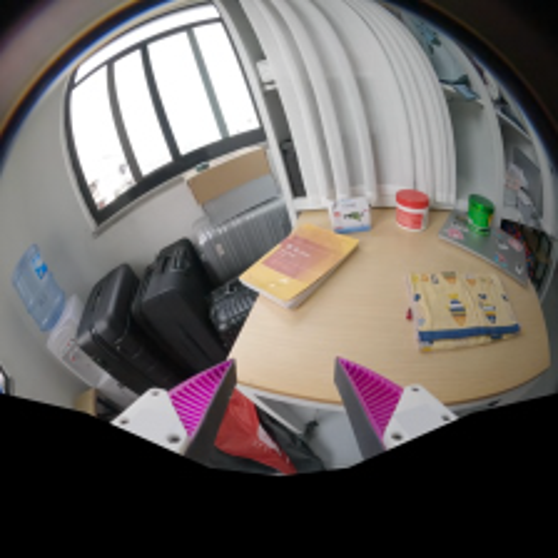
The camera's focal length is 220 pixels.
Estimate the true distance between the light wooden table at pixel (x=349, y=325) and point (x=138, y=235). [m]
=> 1.011 m.
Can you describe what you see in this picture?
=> A pale wood-topped table with a thick yellow-orange book, a red container, a green container on a laptop and a folded patterned cloth stands in a room with suitcases, a window and a white curtain.
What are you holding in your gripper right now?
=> Nothing, the gripper is empty.
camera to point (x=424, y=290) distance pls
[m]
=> 0.340 m.
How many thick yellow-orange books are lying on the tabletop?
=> There is one thick yellow-orange book on the tabletop.
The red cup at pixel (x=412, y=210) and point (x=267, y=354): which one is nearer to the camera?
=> Point (x=267, y=354).
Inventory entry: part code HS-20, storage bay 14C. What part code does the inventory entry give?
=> The part code is HS-20.
